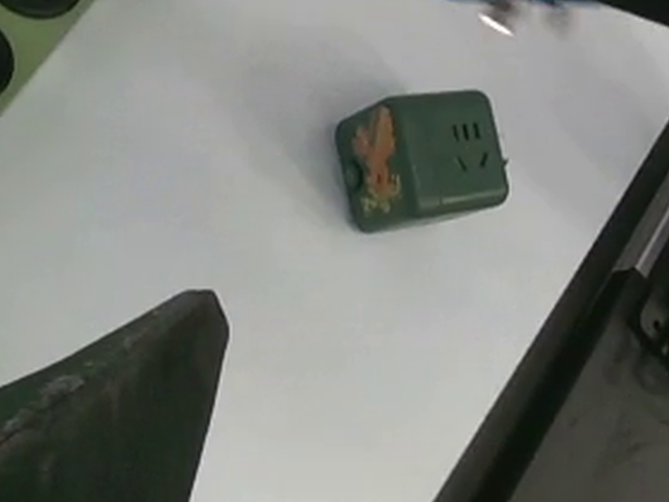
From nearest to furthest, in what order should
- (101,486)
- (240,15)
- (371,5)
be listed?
(101,486)
(240,15)
(371,5)

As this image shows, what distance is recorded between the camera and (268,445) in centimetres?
42.3

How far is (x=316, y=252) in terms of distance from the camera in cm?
44.7

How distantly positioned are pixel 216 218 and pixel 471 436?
0.554 feet

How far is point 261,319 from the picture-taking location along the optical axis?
1.410 ft

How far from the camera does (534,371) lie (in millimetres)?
505

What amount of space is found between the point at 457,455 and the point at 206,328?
1.119 feet

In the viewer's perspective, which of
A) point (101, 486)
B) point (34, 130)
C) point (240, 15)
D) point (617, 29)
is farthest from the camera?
point (617, 29)

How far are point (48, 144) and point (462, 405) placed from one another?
0.752 feet

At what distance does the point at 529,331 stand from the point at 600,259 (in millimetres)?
76

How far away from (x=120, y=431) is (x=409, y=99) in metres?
0.319

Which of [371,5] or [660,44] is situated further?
[660,44]

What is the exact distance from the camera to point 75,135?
0.402m

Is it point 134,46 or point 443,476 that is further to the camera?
point 443,476

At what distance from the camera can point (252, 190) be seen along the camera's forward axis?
17.15 inches

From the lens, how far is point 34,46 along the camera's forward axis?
1.222 ft

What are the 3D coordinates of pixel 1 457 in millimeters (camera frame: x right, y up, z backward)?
(-29, -18, -90)

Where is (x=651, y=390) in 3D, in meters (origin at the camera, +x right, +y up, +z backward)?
(0.185, -0.082, -0.530)

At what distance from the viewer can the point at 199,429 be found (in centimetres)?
14.6

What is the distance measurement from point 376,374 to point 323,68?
15.1cm

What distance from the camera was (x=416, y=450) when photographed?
458mm

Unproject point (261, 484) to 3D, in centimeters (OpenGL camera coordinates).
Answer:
(-3.0, -10.0, -41.9)

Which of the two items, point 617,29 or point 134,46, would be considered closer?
point 134,46
